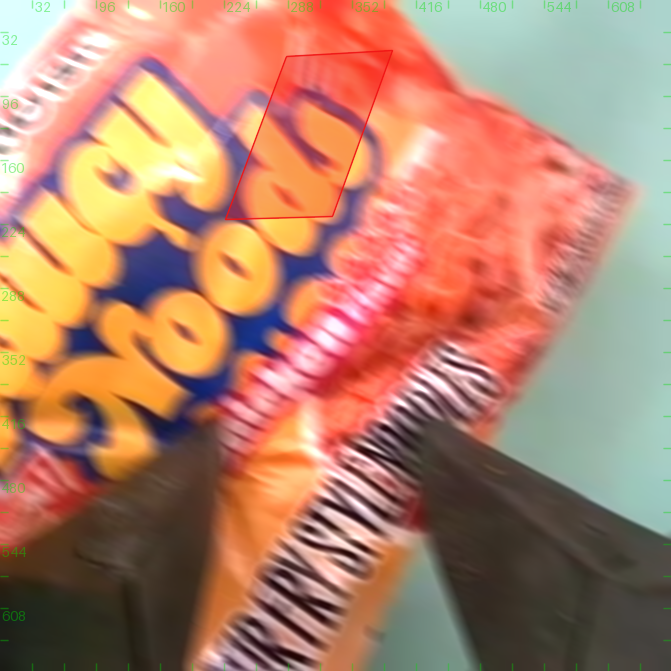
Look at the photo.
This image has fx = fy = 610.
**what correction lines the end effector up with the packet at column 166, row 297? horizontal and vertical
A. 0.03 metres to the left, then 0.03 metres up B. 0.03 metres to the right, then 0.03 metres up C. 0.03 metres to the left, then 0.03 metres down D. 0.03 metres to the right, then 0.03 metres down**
A

